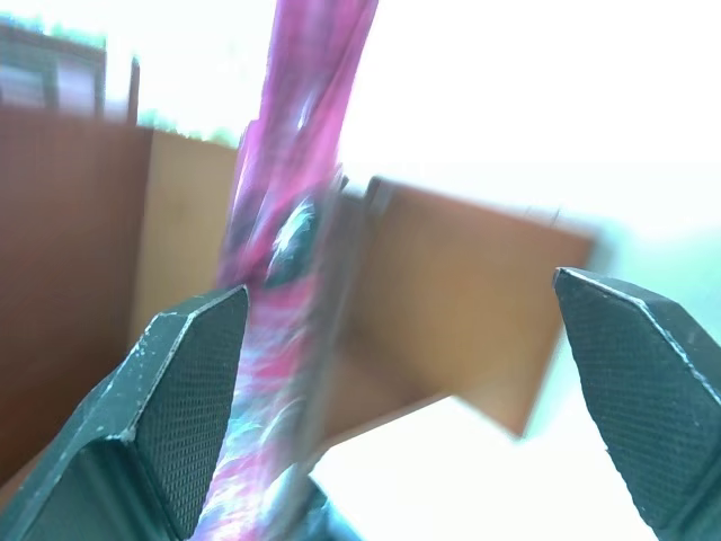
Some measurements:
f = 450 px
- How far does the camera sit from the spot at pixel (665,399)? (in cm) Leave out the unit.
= 6.7
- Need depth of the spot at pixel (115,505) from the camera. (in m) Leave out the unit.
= 0.059
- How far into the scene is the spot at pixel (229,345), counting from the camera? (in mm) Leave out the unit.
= 89
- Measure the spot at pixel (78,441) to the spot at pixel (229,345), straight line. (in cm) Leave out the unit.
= 3.5
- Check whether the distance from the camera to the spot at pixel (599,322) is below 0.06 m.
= Nope
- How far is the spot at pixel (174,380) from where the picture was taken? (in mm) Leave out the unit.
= 66
